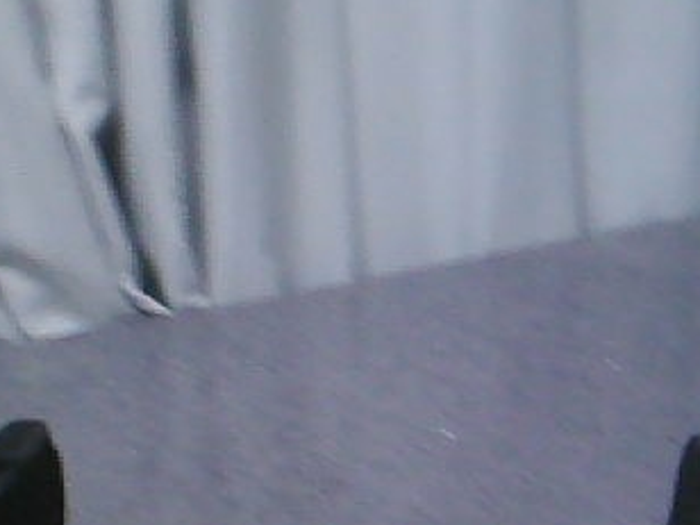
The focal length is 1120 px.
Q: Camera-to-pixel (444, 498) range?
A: 20.9 inches
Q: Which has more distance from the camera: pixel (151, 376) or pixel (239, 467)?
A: pixel (151, 376)
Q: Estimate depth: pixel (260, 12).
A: 26.3 inches
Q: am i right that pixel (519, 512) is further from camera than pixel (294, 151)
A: no
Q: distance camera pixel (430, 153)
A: 30.7 inches
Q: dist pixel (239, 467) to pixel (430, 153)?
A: 12.0 inches
